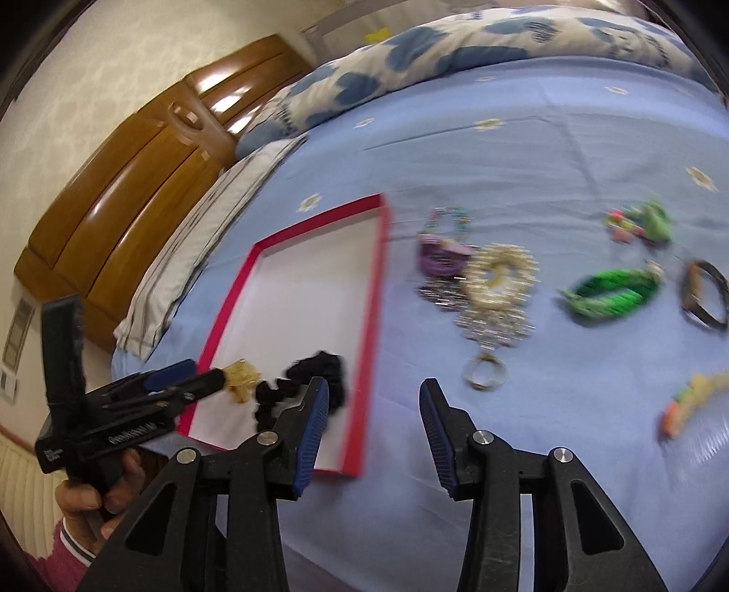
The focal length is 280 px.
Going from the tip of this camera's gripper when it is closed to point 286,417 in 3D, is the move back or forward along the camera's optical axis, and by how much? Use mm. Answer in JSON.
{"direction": "back", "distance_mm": 39}

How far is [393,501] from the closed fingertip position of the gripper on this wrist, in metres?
0.079

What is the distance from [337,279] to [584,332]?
23.4 centimetres

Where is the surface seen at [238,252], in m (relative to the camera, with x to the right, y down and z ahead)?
(-0.250, -0.116, 0.481)

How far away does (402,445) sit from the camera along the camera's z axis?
164 millimetres

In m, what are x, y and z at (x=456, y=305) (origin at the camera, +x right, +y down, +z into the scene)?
(0.065, -0.006, 0.208)

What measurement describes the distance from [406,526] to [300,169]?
2.202 feet

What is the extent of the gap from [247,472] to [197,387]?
140 mm

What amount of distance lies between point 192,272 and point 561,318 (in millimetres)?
648

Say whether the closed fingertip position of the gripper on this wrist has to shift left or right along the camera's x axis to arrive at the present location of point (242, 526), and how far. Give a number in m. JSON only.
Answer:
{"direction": "left", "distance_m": 0.030}

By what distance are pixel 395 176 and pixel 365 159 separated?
0.118m

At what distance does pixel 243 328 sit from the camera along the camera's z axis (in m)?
0.324

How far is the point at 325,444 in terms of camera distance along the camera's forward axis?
0.188m

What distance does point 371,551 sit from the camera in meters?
0.126

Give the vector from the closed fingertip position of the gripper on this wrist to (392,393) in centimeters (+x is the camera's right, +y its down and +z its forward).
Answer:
(1.4, 1.9, 6.1)

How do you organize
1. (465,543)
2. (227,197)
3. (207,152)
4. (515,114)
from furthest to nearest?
(207,152)
(227,197)
(515,114)
(465,543)

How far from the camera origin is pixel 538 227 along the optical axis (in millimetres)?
208

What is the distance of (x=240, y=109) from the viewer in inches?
36.25

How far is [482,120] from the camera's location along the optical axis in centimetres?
34.7

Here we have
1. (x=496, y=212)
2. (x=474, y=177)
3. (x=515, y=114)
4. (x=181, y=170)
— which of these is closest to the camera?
(x=496, y=212)

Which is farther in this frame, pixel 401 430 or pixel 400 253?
pixel 400 253

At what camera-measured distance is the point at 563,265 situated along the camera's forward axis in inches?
7.03

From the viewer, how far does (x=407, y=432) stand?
0.549 feet

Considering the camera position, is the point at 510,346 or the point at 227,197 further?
the point at 227,197

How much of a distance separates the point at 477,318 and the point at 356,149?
1.489ft

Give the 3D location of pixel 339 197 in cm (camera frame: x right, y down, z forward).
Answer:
(-4.8, -17.7, 40.1)

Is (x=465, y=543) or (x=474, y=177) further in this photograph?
(x=474, y=177)
